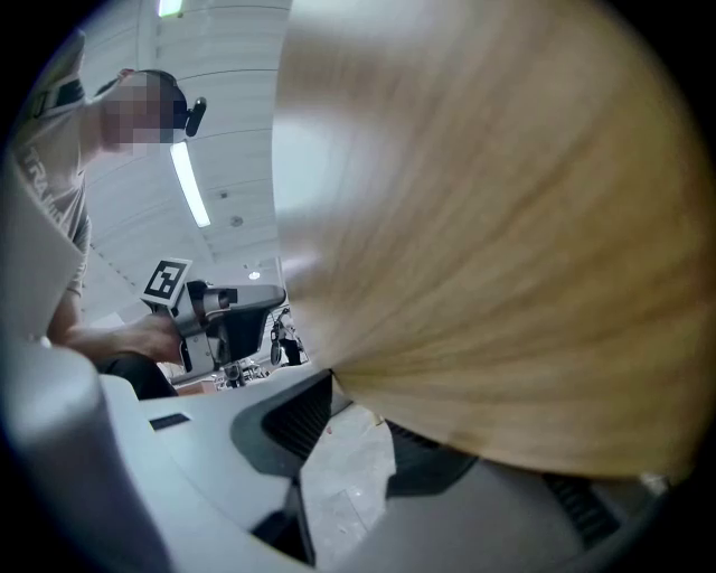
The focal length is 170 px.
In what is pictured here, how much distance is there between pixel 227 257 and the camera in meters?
2.731

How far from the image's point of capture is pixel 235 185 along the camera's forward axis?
6.151 feet

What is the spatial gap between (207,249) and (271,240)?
123.0 centimetres

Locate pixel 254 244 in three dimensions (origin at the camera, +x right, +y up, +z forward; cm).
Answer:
(-212.0, 89.2, 301.7)

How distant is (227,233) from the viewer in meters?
2.456

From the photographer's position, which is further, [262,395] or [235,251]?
[235,251]

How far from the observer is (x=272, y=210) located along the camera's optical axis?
2.609 m

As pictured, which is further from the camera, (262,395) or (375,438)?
(262,395)

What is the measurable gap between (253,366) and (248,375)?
37.8cm

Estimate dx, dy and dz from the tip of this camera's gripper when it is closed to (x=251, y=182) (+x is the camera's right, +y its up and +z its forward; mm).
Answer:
(-1591, 1607, 1881)

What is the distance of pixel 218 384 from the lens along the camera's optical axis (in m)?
3.739

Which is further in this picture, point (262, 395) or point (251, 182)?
point (251, 182)

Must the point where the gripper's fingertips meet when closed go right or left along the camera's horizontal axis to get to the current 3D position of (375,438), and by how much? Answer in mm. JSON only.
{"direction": "right", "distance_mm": 69}

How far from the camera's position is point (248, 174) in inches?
73.10

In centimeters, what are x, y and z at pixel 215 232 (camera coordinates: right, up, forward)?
(-246.7, 96.7, 228.4)

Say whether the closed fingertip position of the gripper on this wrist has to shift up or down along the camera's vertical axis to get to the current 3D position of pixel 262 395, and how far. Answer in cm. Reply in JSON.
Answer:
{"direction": "down", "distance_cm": 62.6}

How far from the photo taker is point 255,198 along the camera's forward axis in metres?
2.242

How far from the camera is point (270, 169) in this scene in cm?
197.3

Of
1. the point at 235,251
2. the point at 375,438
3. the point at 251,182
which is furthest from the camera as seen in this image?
the point at 235,251

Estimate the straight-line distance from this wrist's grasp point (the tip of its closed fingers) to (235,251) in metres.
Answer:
3.734

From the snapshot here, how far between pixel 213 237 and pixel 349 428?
3.395 m

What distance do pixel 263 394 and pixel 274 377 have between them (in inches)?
5.41

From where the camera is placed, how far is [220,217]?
2.143 metres

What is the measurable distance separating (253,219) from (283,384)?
279.3cm

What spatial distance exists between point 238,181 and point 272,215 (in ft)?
2.845

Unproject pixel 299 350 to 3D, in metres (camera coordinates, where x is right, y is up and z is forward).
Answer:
(-1.222, -1.241, 3.172)

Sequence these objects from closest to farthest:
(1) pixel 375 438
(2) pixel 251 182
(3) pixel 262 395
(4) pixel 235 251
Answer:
(1) pixel 375 438 → (3) pixel 262 395 → (2) pixel 251 182 → (4) pixel 235 251
